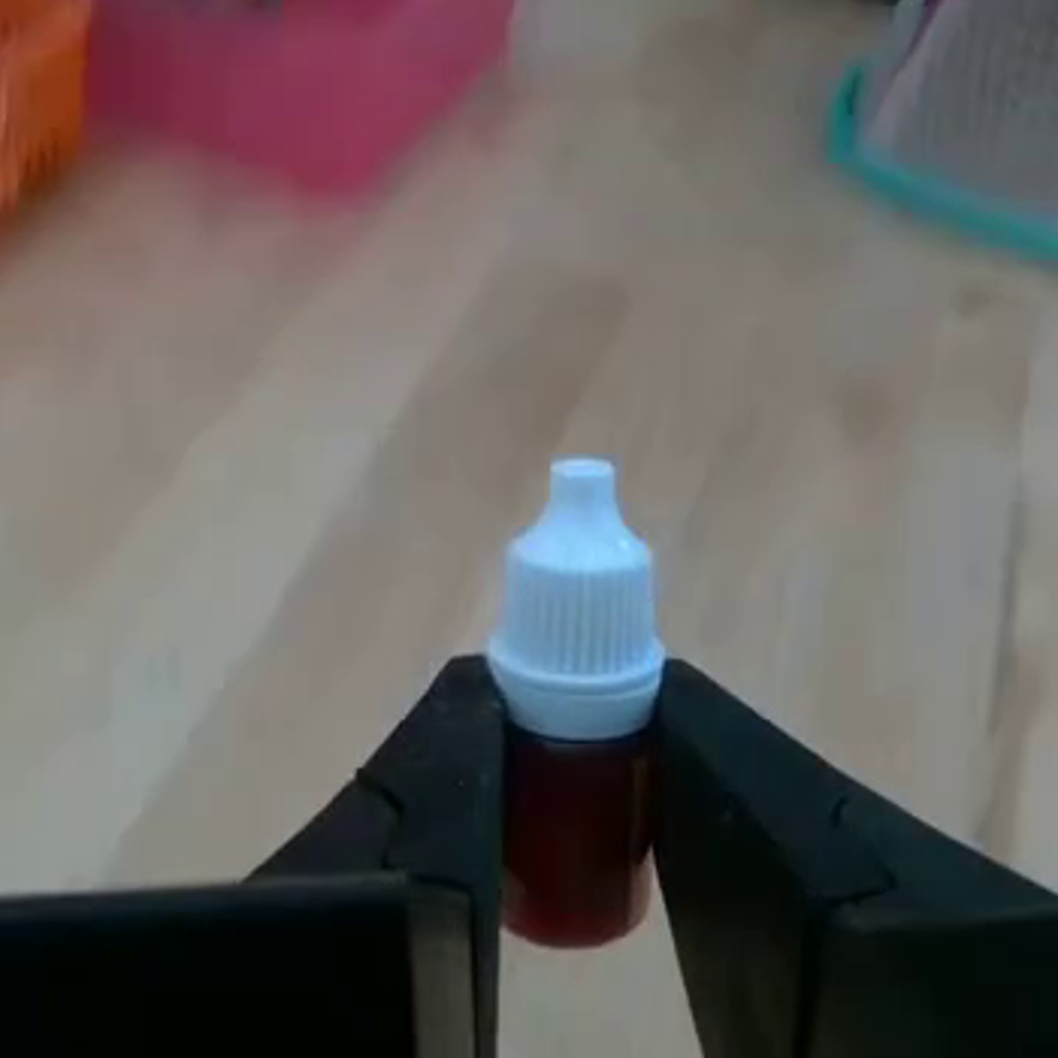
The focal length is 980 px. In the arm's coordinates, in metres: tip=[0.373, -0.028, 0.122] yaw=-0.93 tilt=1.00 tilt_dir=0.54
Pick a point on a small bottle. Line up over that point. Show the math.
Small bottle: pixel (575, 654)
Going straight down, the gripper lands at: (575, 694)
Error right in the image ≈ -0.004 m
Error up in the image ≈ -0.006 m (measured in the arm's xy plane; from this camera angle, the point appears above the landing spot)
Image right, in the arm's axes = (cos(yaw), sin(yaw)) = (cos(-0.93), sin(-0.93)) = (0.598, -0.802)
Image up, in the arm's axes = (-sin(yaw), cos(yaw)) = (0.802, 0.598)
Move = error right × image right + error up × image up = -0.004 × (0.598, -0.802) + (-0.006) × (0.802, 0.598) = (-0.007, 0.000) m
Goal = tip + move = (0.373, -0.028) + (-0.007, 0.000) = (0.366, -0.028) m
Length of the move = √((-0.007)² + 0.000²) = 0.007 m
Lined up already (within 0.02 m)? 0.007 < 0.02, so yes
